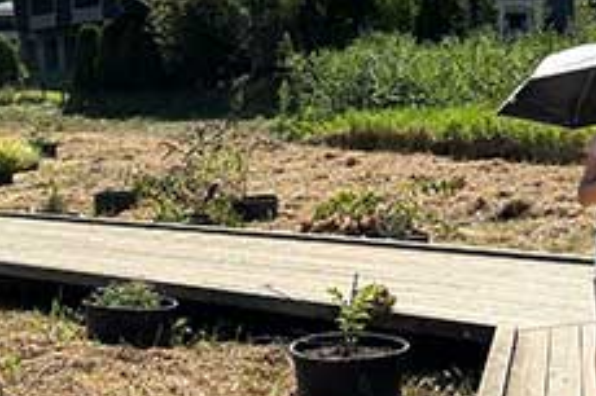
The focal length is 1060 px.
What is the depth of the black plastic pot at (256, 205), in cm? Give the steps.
Opposite edges: (233, 207), (279, 207)
Physical size ≈ 39.2 cm
Size in pixels = 279 − 233 = 46 px
Distance from the camera = focal length × physical size ÷ size in pixels = 1060 × 39.2 ÷ 46 = 903.3 cm
